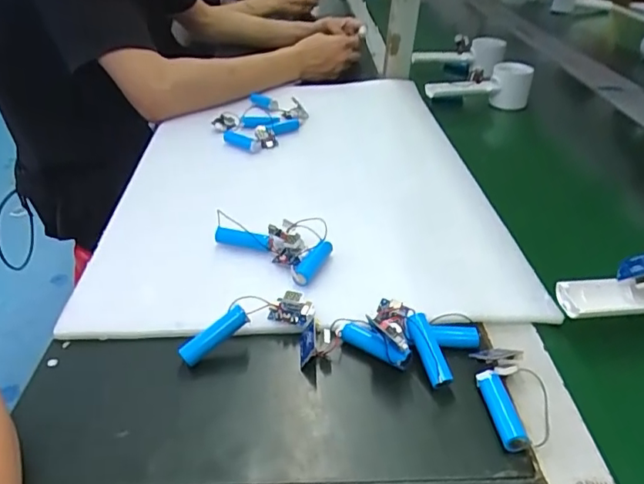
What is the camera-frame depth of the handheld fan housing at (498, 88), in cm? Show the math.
Edge pixels: (425, 84), (528, 100)
Real span across the view: about 15.7 cm
Apparent span = sqrt((528 - 425)^2 + (100 - 84)^2) = 104 px
Focal length: about 550 px
Distance = focal length * real span / apparent span = 550 * 15.7 / 104 = 83.0 cm
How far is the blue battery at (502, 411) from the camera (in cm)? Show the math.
Edge pixels: (484, 370), (520, 451)
Real span across the view: about 5.3 cm
Apparent span = sqrt((520 - 484)^2 + (451 - 370)^2) = 89 px
Distance = focal length * real span / apparent span = 550 * 5.3 / 89 = 32.8 cm
